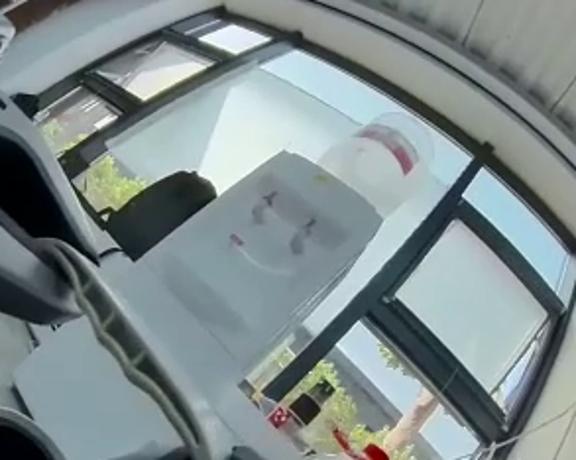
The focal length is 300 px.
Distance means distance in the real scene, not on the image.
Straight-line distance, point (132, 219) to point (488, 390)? 174.0 centimetres
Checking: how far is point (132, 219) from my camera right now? 107.7 centimetres
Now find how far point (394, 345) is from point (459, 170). 127.8 centimetres
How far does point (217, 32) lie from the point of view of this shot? 257.0 centimetres
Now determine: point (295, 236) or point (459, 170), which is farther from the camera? point (459, 170)
